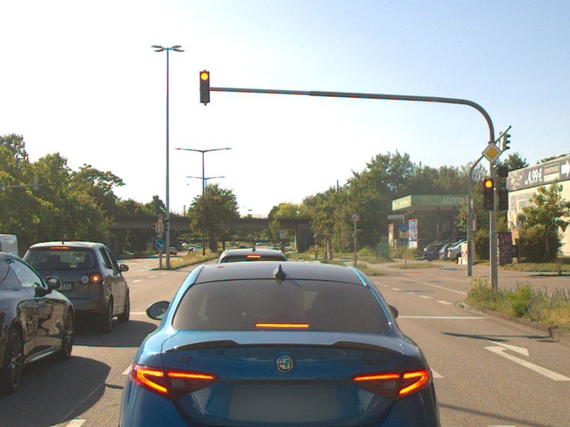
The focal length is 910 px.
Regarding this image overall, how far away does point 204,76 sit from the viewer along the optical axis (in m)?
24.4

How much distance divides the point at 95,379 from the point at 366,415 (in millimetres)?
6436

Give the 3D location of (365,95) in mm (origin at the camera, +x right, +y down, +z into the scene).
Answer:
(2202, -3058, 24855)

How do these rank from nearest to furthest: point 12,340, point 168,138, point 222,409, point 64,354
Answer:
point 222,409 → point 12,340 → point 64,354 → point 168,138

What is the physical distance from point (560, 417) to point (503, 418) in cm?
61

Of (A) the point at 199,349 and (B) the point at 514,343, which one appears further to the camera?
(B) the point at 514,343

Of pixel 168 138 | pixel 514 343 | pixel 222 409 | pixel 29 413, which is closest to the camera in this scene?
pixel 222 409

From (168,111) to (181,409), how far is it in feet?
190

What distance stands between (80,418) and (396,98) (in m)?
18.2

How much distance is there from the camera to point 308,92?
977 inches

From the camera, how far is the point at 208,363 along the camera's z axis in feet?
15.0

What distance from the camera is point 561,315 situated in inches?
732

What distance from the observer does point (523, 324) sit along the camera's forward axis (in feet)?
62.6

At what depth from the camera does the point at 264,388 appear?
174 inches

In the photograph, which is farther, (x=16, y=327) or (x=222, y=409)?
(x=16, y=327)

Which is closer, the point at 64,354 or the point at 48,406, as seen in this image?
the point at 48,406

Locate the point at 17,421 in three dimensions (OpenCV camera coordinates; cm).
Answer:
(-233, 173, 783)

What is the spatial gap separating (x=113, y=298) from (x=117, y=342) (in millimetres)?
2119

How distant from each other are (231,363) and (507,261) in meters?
53.3

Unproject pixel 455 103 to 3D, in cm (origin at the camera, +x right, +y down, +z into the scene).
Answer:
(467, -288, 2507)

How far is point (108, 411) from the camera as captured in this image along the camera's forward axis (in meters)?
8.36

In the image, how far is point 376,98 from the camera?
24.9 metres

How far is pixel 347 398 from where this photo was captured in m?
4.55
